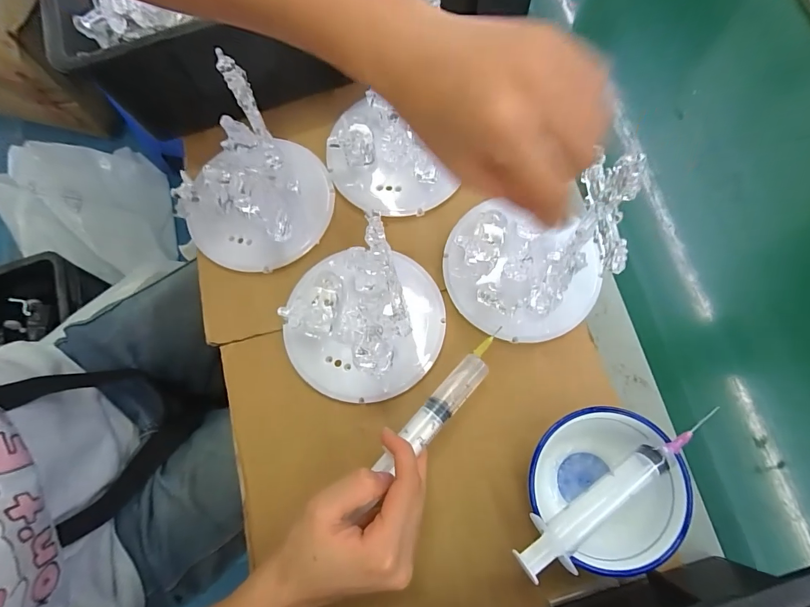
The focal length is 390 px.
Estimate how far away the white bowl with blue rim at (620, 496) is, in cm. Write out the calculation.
Endpoints: (529, 495), (692, 495)
Real size ≈ 11.2 cm
Apparent size = 692 − 529 = 163 px
Depth = focal length × real size ÷ apparent size = 390 × 11.2 ÷ 163 = 26.8 cm
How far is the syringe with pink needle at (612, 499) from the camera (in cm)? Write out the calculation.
Endpoints: (718, 406), (566, 568)
Real size ≈ 13.5 cm
Apparent size = √((718 − 566)² + (568 − 406)²) = 222 px
Depth = focal length × real size ÷ apparent size = 390 × 13.5 ÷ 222 = 23.7 cm
